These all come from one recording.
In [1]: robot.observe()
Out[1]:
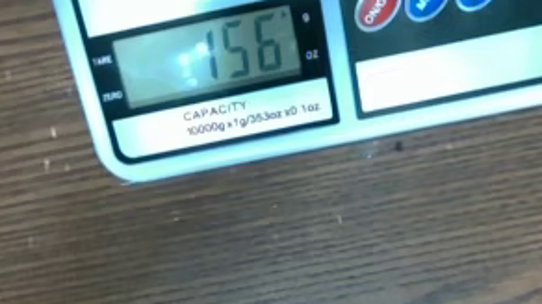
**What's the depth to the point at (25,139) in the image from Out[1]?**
About 19.7cm.

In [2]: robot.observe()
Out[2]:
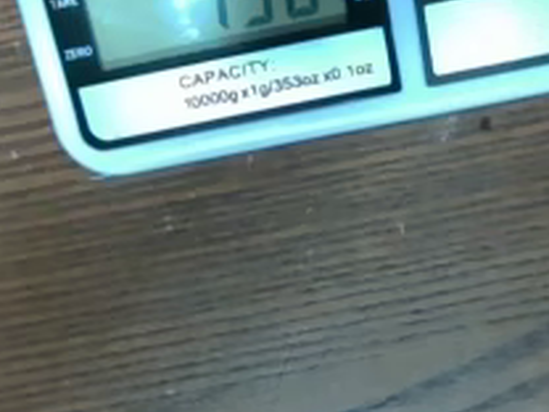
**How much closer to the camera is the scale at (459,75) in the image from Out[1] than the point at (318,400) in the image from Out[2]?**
3.1cm.

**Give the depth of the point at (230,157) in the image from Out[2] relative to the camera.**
About 19.9cm.

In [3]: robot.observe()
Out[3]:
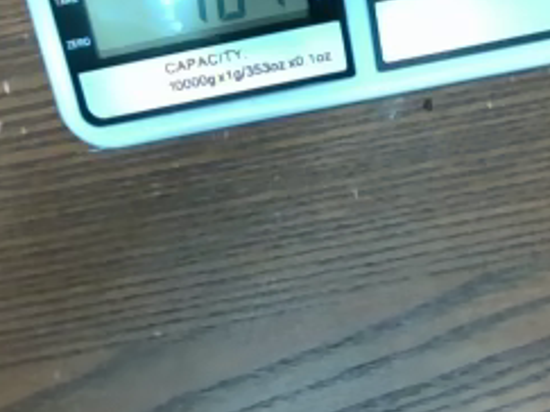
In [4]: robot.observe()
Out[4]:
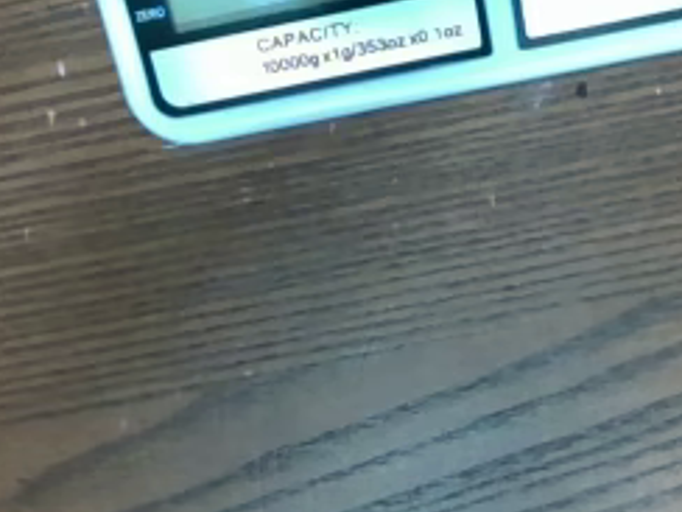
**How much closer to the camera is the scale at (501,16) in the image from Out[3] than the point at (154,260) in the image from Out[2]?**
2.9cm.

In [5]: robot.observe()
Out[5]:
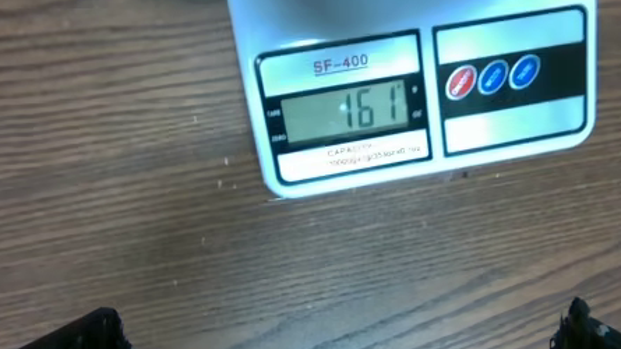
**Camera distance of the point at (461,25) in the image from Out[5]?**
About 18.3cm.

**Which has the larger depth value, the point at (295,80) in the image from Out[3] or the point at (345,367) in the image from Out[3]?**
The point at (345,367) in the image from Out[3].

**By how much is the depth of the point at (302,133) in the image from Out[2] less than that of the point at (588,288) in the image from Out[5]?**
4.1cm.

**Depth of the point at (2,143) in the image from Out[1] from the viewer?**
About 19.7cm.

